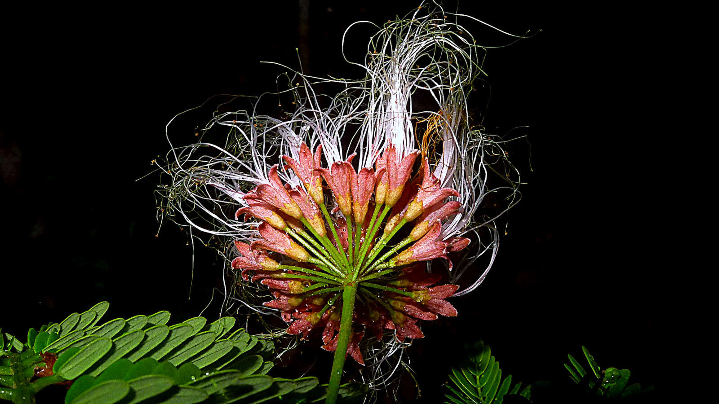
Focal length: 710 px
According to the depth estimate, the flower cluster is 11.5 cm from the camera.
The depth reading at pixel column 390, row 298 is 12.3 cm.
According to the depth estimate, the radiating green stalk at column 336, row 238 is 11.6 cm from the camera.
